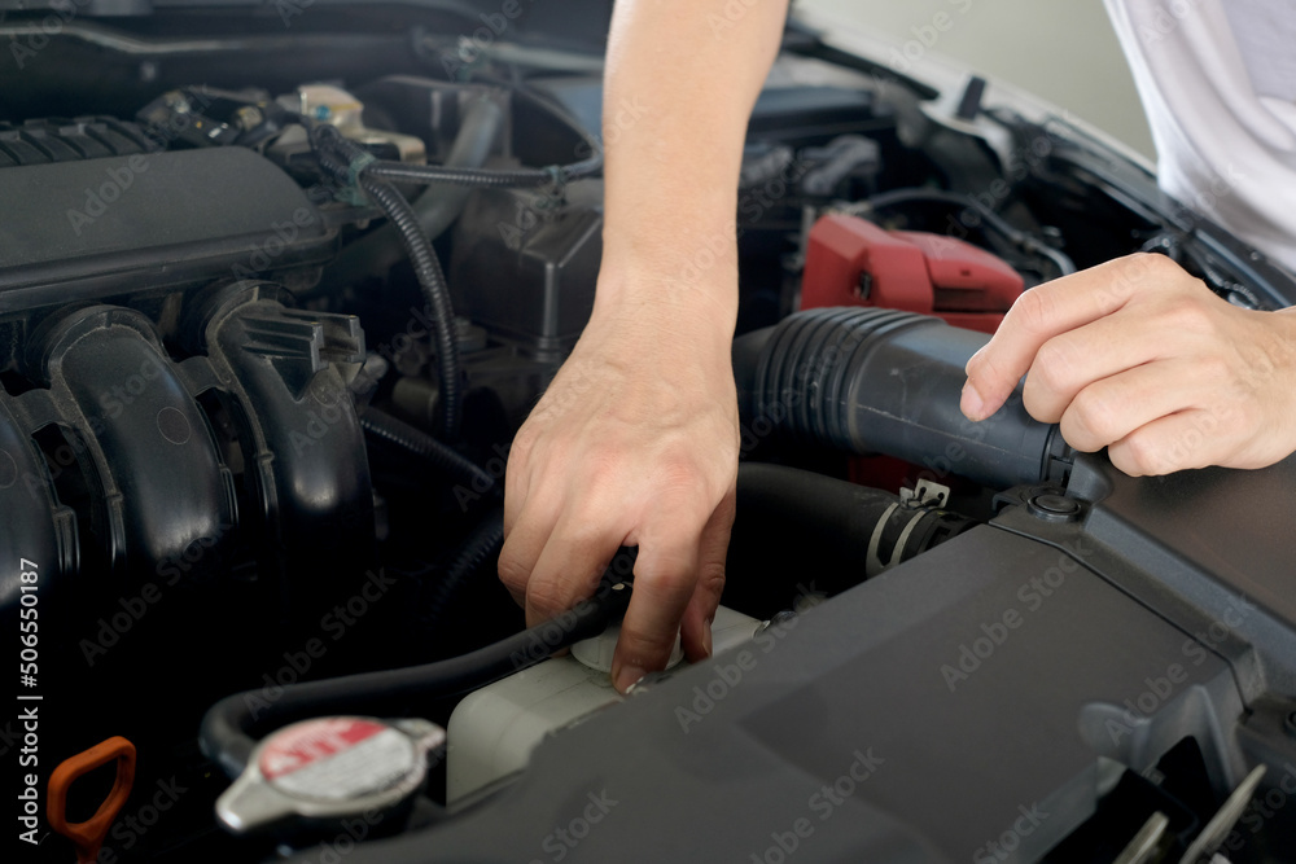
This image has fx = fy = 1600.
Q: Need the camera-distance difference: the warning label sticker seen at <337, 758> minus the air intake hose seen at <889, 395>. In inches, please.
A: approximately -11.8in
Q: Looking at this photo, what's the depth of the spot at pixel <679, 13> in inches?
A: approximately 32.2in
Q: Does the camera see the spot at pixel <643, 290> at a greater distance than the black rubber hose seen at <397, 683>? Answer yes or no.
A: yes
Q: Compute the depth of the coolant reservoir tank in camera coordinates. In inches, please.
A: approximately 23.9in
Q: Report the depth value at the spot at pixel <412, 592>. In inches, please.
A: approximately 31.4in
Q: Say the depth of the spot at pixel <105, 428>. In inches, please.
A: approximately 25.9in
